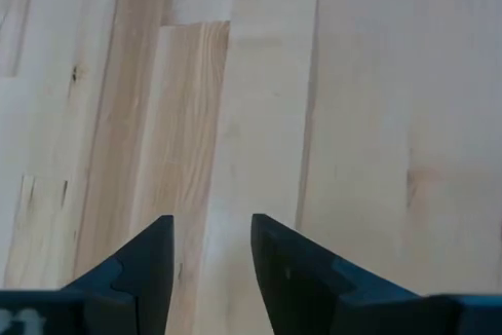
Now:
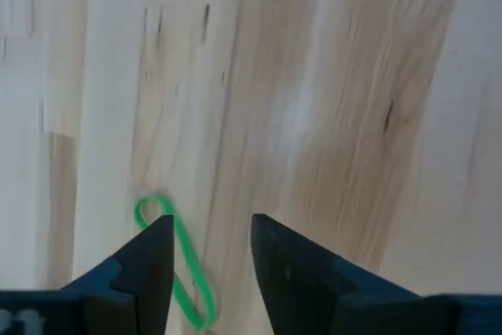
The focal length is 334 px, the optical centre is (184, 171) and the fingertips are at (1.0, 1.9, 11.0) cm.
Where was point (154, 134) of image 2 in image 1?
[23, 273]
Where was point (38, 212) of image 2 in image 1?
out of view
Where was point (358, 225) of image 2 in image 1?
out of view
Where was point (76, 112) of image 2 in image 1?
out of view
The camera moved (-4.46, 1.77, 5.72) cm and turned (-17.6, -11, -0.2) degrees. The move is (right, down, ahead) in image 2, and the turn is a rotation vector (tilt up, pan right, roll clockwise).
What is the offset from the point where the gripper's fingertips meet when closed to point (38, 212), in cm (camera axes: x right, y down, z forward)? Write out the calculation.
Same point in image 1: out of view, so can't triangulate
Depth by eye ≈ 24.8 cm
Right of the camera ≈ -11.0 cm
Down from the camera ≈ 3.0 cm
Offset = (right, down, depth) - fingertips = (-11.0, 3.0, 24.8) - (1.0, 1.9, 11.0) = (-12.0, 1.1, 13.8) cm
Between the fingers? no
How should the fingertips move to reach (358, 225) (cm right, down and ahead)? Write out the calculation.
Same point in image 1: out of view, so can't triangulate
Depth by eye ≈ 13.3 cm
Right of the camera = (x - centre x) * depth / focal length = (358 - 184) * 13.3 / 334 = 6.9 cm
Down from the camera = (y - centre y) * depth / focal length = (225 - 171) * 13.3 / 334 = 2.2 cm
Offset = (right, down, depth) - fingertips = (6.9, 2.2, 13.3) - (1.0, 1.9, 11.0) = (5.9, 0.3, 2.3) cm
Between the fingers? no
